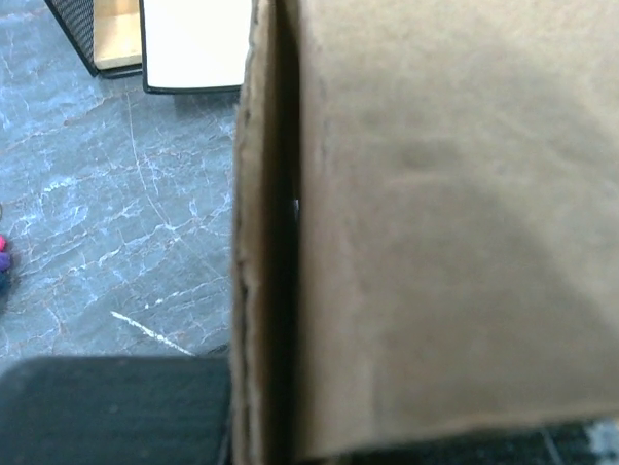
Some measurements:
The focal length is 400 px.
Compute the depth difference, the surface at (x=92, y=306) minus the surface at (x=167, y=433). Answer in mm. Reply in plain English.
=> That's about 193 millimetres.
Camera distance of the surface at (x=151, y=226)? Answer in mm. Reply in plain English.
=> Estimated at 243 millimetres.
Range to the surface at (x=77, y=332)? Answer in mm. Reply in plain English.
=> Around 218 millimetres.
